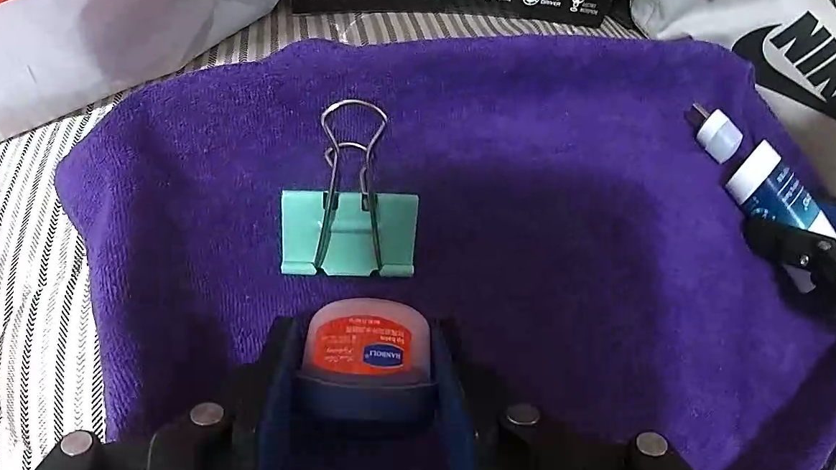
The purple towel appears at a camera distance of 14.7 cm.
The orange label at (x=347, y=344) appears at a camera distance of 10.5 cm.
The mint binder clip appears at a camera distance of 13.0 cm.
